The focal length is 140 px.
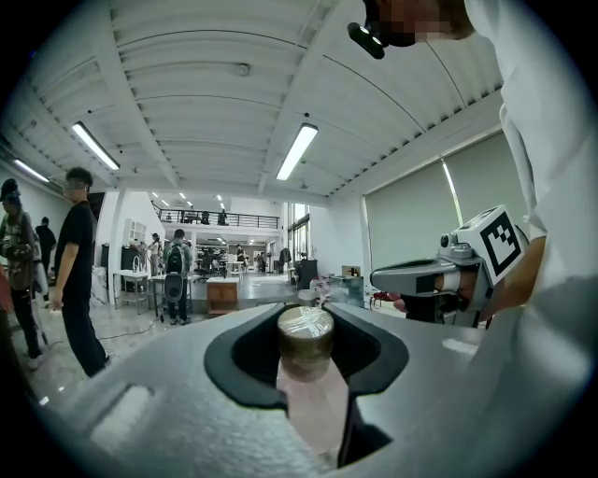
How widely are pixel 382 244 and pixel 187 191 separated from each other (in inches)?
174.29

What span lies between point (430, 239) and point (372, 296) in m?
1.552

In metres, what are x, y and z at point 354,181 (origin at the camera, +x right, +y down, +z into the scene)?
(1.208, -1.251, 2.945)

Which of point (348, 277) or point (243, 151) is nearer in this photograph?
point (243, 151)

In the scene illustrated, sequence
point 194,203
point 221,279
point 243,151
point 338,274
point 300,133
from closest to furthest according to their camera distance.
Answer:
point 300,133, point 243,151, point 221,279, point 338,274, point 194,203

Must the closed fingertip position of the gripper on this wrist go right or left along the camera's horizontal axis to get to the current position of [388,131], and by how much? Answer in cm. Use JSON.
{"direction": "right", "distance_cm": 125.7}

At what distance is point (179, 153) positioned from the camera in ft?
5.801

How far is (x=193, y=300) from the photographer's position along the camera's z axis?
2.461m

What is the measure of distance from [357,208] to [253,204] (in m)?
5.270

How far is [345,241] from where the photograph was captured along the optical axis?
133.01 inches

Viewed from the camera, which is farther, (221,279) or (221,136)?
(221,279)

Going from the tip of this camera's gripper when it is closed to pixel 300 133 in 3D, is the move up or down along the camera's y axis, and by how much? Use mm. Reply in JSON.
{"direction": "up", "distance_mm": 1233}

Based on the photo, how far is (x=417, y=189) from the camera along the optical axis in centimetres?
193.8

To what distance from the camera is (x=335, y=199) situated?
366.7 cm

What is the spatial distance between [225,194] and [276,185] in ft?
4.020

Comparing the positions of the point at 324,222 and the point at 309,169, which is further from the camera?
the point at 324,222

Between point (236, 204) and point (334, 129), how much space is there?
5936 millimetres

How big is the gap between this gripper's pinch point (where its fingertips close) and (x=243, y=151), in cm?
259.9

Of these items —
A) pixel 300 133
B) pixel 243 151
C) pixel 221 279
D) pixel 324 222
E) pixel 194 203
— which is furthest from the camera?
pixel 194 203

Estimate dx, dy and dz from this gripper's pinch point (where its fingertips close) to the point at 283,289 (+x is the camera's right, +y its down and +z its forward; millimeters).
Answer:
(-524, 1518, 3873)

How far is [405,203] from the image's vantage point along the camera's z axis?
215.6cm

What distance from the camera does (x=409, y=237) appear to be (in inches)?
83.20

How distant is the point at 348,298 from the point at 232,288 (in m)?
2.261

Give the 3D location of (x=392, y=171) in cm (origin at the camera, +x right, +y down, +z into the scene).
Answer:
(162.3, -116.2, 209.9)

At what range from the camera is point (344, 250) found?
338.6cm

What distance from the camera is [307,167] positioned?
8.530ft

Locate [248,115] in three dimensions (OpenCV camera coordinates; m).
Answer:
(-0.652, -1.501, 1.350)
